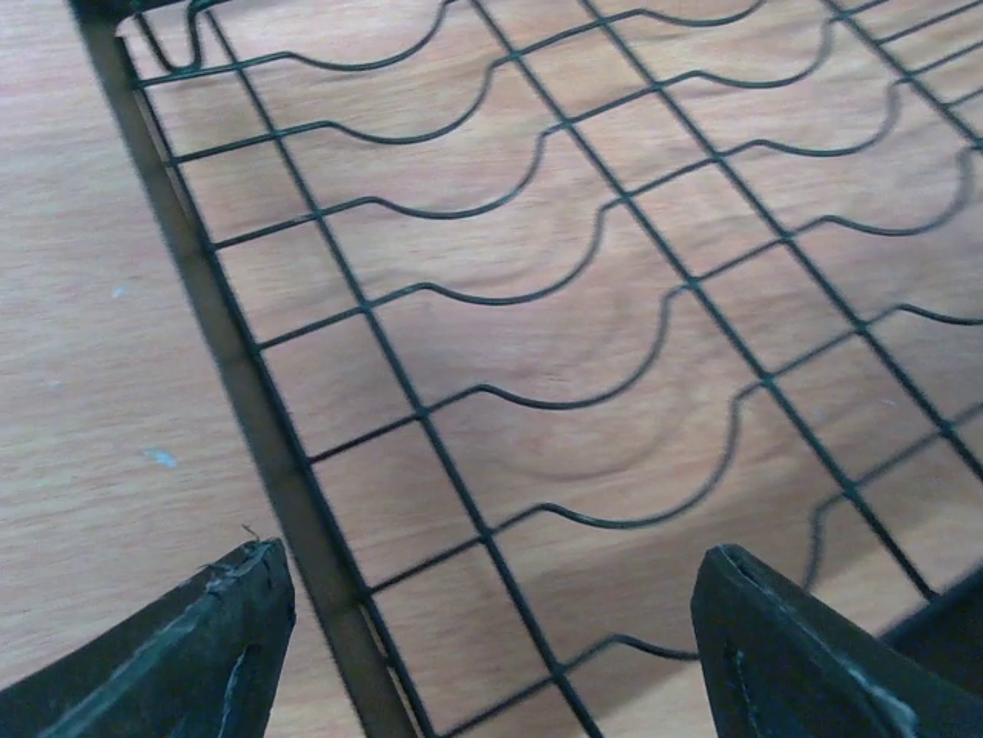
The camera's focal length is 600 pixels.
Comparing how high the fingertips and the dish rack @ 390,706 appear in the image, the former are higher.
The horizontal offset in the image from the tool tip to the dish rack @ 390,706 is 26 millimetres left.
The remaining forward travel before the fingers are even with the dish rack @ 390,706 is 29 millimetres.
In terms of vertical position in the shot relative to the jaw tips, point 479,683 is further down.
